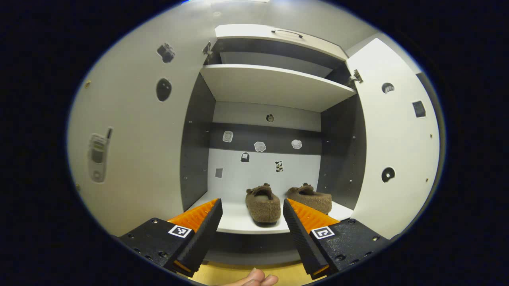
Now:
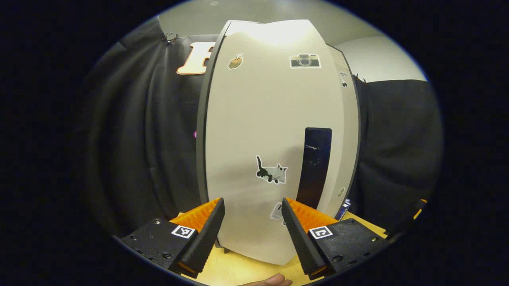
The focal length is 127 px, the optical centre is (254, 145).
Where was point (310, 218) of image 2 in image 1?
on the gripper
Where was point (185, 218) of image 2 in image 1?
on the gripper
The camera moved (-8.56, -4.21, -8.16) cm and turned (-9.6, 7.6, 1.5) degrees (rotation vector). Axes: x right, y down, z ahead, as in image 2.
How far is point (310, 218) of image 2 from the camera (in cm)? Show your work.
Same point in image 1: it moves with the camera, so can't triangulate
Depth by eye ≈ 9.1 cm
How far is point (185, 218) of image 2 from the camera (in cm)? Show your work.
Same point in image 1: it moves with the camera, so can't triangulate
Depth by eye ≈ 8.5 cm
